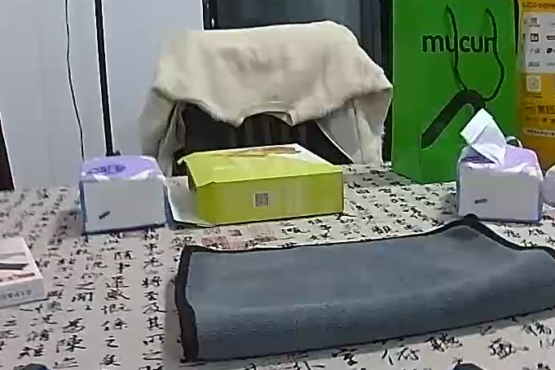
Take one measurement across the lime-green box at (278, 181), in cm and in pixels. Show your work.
Real size ≈ 17.7 cm
Endpoints: (193, 189), (343, 176)
Size in the image = √((343 - 193)² + (189 - 176)²) = 151 px
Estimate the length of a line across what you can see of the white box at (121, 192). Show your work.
Real size ≈ 9.8 cm
Endpoints: (80, 197), (164, 188)
Size in the image = √((164 - 80)² + (197 - 188)²) = 84 px
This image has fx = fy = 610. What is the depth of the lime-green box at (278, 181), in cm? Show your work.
Depth = focal length × real size / size in the image = 610 × 17.7 / 151 = 71.5 cm
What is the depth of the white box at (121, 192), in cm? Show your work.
Depth = focal length × real size / size in the image = 610 × 9.8 / 84 = 71.2 cm
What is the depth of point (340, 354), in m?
0.402
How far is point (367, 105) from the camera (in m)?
1.695
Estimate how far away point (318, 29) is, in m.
1.675
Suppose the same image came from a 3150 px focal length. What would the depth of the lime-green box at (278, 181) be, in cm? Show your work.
Depth = focal length × real size / size in the image = 3150 × 17.7 / 151 = 369.2 cm
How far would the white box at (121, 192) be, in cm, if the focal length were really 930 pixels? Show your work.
Depth = focal length × real size / size in the image = 930 × 9.8 / 84 = 108.5 cm
